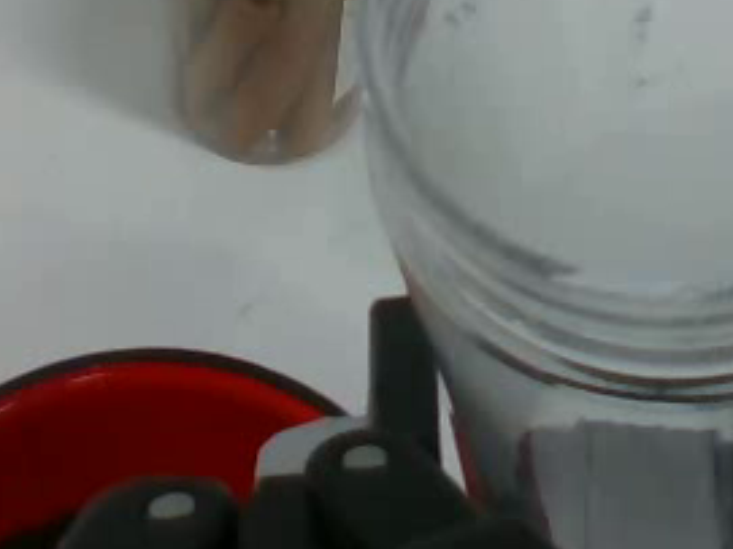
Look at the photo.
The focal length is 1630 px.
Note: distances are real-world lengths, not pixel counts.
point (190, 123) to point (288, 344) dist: 80 millimeters
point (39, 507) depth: 436 millimeters
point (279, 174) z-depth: 515 millimeters
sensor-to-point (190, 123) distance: 515 millimeters
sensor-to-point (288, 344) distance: 490 millimeters
